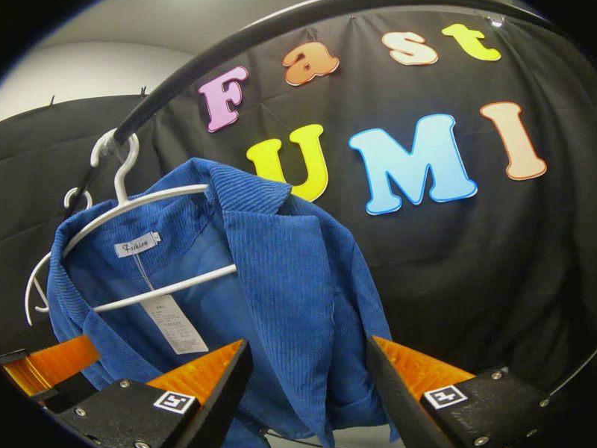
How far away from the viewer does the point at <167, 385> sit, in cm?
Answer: 7.6
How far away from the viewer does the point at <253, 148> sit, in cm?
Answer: 96.1
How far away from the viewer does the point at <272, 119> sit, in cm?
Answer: 90.5
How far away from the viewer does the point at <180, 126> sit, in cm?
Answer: 105.3
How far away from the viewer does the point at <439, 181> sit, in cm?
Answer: 66.8
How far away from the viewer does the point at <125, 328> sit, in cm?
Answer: 20.8
